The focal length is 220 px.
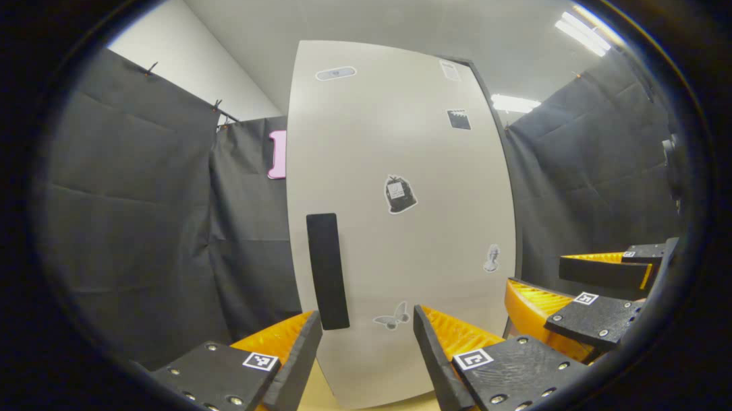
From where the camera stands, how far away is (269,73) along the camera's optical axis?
6.175 ft

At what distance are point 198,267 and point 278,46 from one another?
225.8cm

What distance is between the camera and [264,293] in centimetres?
90.2

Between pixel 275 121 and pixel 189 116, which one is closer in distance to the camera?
pixel 189 116

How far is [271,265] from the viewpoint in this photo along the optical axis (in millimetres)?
938

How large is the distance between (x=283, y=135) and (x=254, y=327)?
1.256 meters

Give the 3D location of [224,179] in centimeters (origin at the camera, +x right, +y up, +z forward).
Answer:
(-77.0, 15.5, 99.2)

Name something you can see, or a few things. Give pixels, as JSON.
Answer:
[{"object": "cabinet door", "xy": [395, 222]}]

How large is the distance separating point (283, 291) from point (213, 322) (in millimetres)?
451

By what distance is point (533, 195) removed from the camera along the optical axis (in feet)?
3.412

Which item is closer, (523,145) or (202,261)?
(202,261)

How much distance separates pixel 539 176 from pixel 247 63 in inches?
115.15

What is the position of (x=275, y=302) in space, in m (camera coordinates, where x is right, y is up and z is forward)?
(-0.441, -0.549, 0.903)

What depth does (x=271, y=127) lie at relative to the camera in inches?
45.79

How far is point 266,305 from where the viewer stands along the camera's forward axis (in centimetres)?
89.1

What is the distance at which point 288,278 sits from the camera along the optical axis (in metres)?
0.938

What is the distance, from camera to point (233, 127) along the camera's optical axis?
1.110 metres
